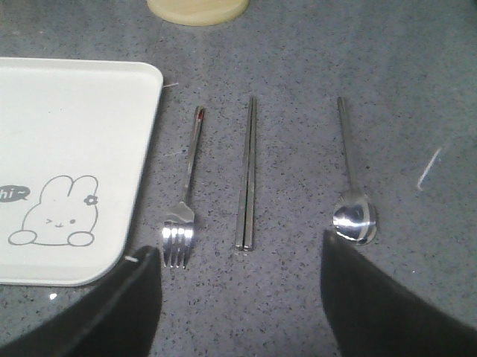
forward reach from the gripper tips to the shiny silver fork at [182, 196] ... 20.0 cm
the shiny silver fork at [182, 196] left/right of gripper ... left
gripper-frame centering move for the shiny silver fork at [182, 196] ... left by 5.2 cm / down by 6.7 cm
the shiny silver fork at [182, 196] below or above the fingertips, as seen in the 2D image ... above
